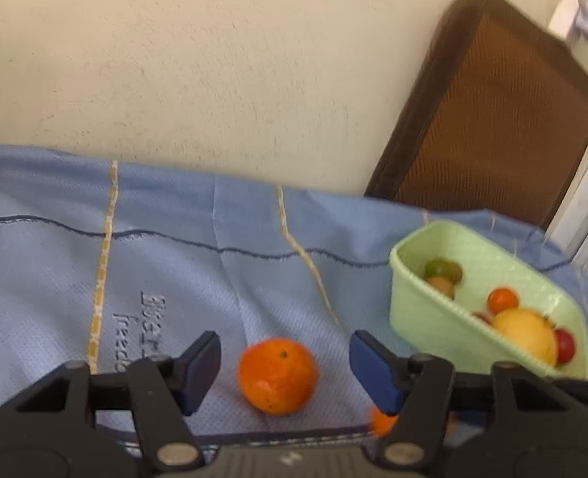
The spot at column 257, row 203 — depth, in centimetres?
Close to 35.7 centimetres.
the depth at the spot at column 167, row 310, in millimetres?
Approximately 215 millimetres.
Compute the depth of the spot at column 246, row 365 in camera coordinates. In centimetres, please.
Roughly 17.2 centimetres.
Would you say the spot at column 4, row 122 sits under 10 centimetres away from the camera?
No.
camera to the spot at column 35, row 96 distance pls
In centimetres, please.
It's roughly 26.9 centimetres from the lens.
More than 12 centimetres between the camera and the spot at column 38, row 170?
Yes.
